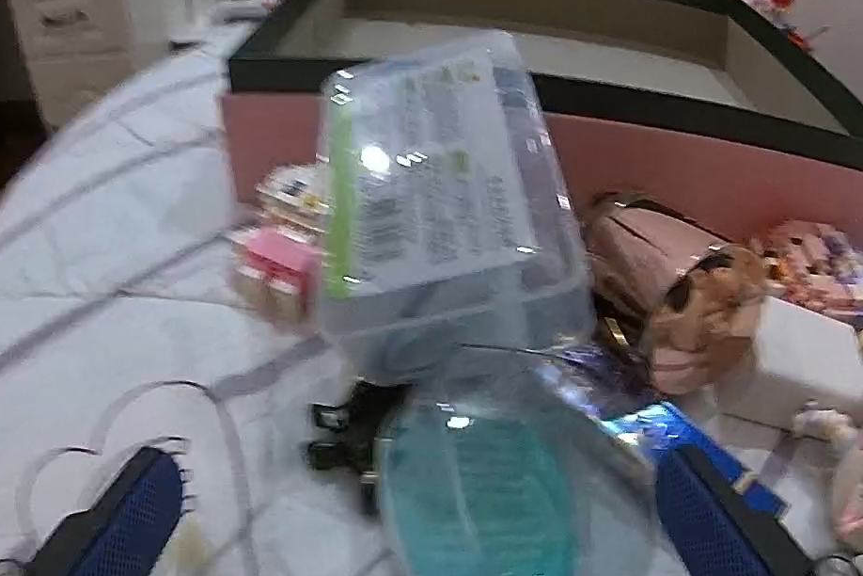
Would the green label go between two walls 10 cm apart? yes
